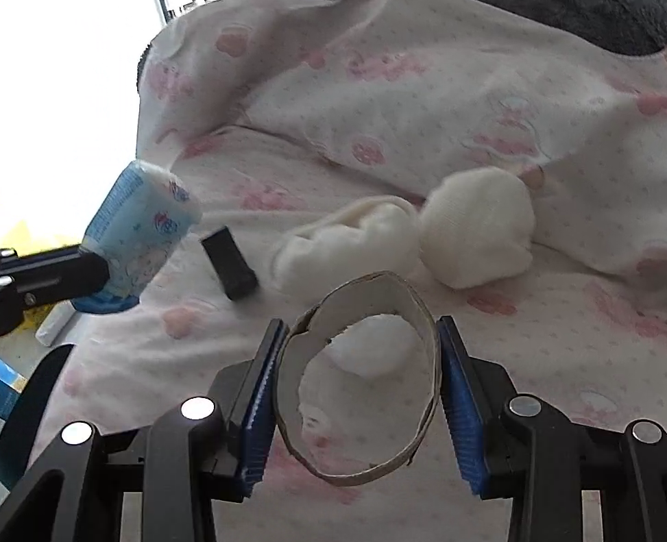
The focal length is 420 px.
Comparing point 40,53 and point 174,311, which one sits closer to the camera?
point 174,311

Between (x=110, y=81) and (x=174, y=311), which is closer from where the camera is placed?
(x=174, y=311)

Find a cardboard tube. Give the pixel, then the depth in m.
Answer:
[362, 387], 0.187 m

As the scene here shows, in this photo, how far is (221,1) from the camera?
0.306 meters

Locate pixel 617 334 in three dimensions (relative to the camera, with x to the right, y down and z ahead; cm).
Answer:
(14.1, 3.6, 17.6)

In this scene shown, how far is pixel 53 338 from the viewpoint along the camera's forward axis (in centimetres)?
88.0

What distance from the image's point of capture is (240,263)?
0.251m

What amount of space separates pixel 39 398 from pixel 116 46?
5.728ft

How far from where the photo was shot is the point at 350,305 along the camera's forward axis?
12.0 centimetres

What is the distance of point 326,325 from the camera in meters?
0.122

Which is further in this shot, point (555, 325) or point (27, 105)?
point (27, 105)

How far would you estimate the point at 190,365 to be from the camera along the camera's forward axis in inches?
8.17

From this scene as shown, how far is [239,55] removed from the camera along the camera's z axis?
0.338 meters

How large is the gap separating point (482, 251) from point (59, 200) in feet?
4.879

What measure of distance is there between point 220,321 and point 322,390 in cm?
7.6

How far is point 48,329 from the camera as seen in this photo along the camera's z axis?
86.7 centimetres

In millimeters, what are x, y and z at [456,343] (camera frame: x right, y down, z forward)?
(31, 19, 105)

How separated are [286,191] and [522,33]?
21.9cm
